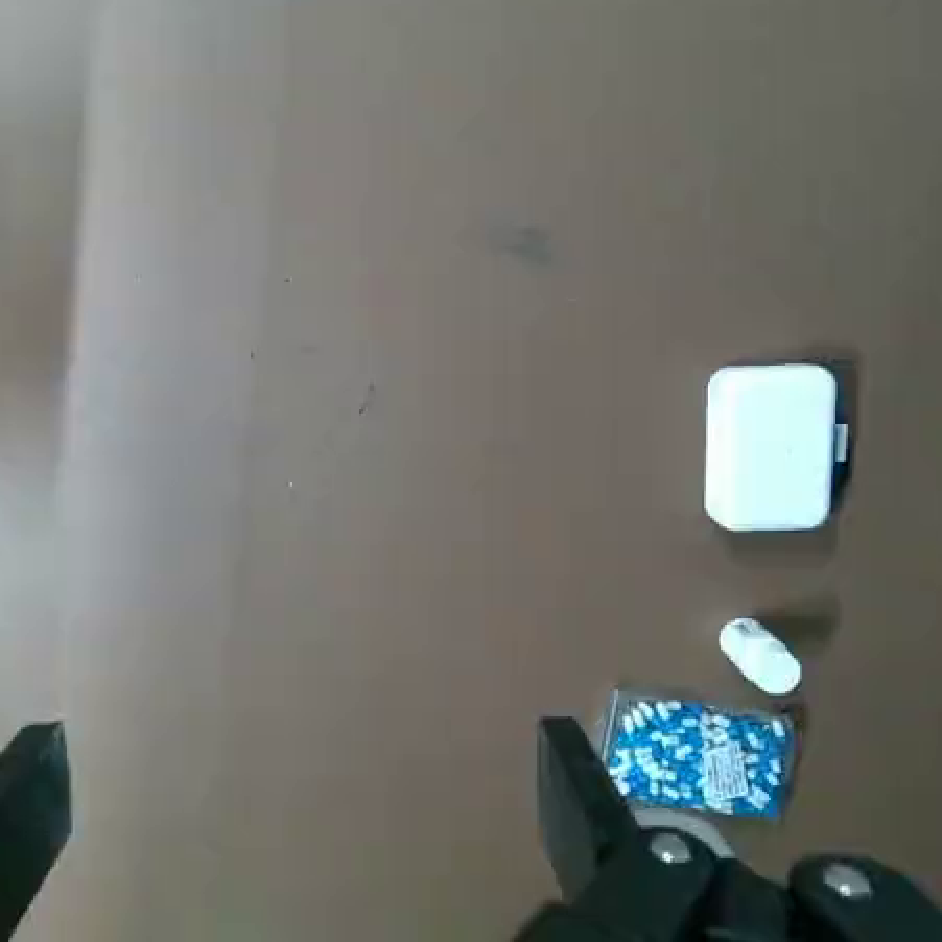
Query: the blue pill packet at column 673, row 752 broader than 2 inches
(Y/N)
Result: Y
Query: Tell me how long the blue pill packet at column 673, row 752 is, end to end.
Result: 5.4 inches
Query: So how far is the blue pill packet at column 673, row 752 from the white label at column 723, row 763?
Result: 1.4 inches
